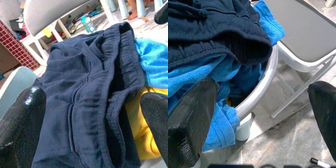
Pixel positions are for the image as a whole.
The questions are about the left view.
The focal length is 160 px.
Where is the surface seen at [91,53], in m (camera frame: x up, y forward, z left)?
(0.046, 0.235, -0.012)

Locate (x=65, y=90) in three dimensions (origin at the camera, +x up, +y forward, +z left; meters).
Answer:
(-0.009, 0.214, 0.026)

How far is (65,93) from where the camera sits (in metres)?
0.206

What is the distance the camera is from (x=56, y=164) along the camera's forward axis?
0.603ft

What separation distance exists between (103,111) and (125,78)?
62 millimetres

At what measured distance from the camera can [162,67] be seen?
0.193m

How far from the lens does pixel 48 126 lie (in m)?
0.187

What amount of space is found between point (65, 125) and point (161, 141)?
4.69 inches

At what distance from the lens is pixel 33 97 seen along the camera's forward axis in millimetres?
82

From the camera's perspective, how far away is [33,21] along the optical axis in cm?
84.2

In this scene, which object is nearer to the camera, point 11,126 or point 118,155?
point 11,126

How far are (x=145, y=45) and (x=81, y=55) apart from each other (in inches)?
3.81

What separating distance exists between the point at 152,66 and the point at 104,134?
110mm

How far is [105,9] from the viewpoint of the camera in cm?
76.6

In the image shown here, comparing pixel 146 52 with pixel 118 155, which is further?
pixel 146 52

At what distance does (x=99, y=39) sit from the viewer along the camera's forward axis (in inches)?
10.00

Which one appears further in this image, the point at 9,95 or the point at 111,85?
the point at 9,95
